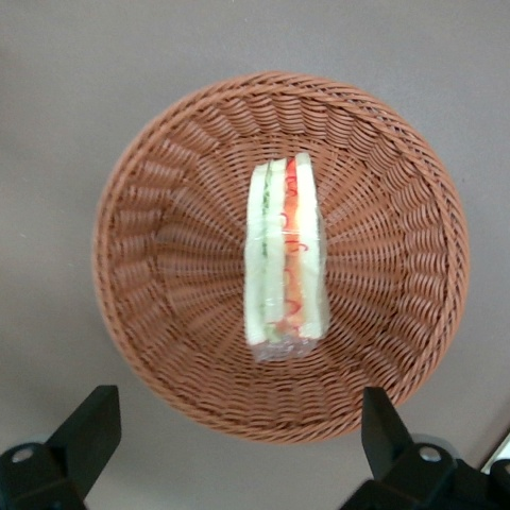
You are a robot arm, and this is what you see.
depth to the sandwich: 0.274m
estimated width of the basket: 0.288m
